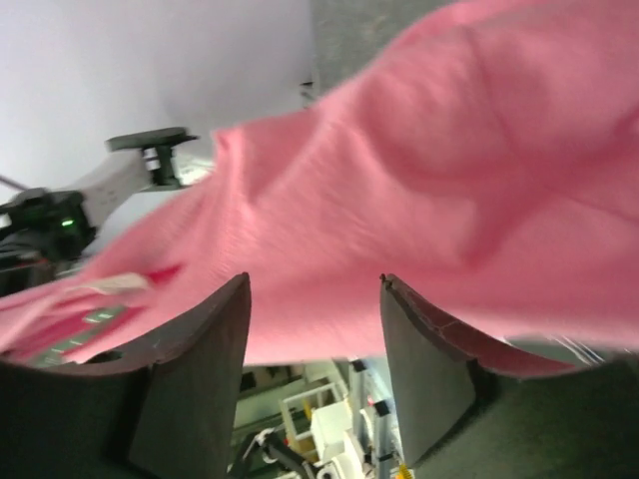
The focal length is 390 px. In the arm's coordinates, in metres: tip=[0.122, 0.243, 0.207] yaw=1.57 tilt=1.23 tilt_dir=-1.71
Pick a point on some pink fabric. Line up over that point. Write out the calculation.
Pink fabric: at (469, 169)
Spot straight below the gripper: right of the picture
Gap right in the picture ≈ -0.036 m
Gap up in the picture ≈ 0.010 m
Picture right, in the arm's axes = (cos(yaw), sin(yaw)) = (cos(1.57), sin(1.57)) = (0.001, 1.000)
Picture up, in the arm's axes = (-sin(yaw), cos(yaw)) = (-1.000, 0.001)
Move = gap right · picture right + gap up · picture up = -0.036 · (0.001, 1.000) + 0.010 · (-1.000, 0.001) = (-0.010, -0.036) m
Target = tip + move = (0.122, 0.243) + (-0.010, -0.036) = (0.112, 0.207) m
Length of the move = √((-0.010)² + (-0.036)²) = 0.037 m
Lined up before the move (within 0.02 m)? 0.037 ≥ 0.02, so no
